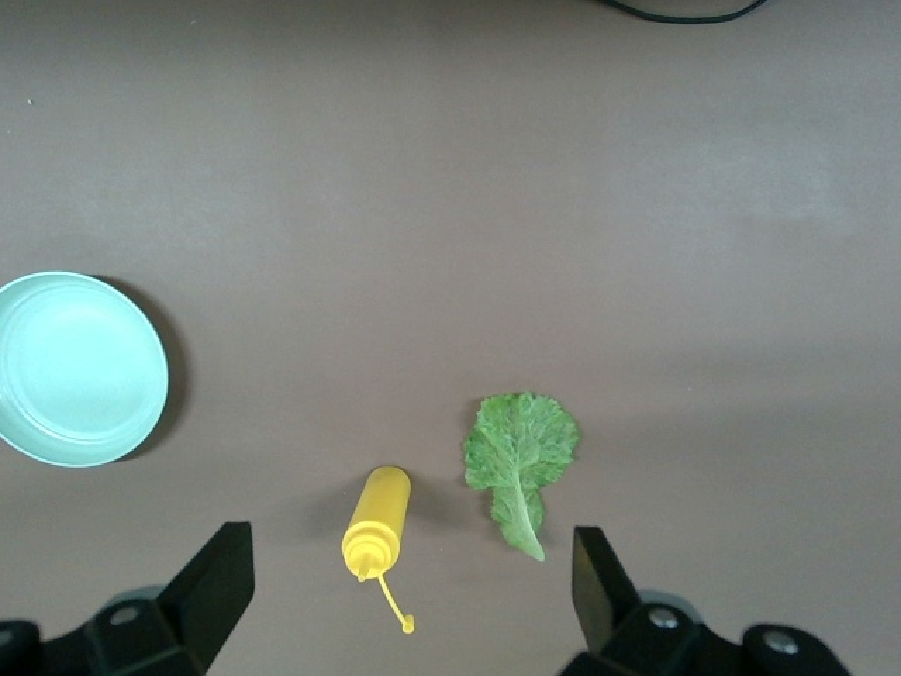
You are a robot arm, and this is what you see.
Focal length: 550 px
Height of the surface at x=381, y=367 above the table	0.0 cm
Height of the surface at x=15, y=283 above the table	2.7 cm
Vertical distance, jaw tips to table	39.8 cm
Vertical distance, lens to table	55.2 cm
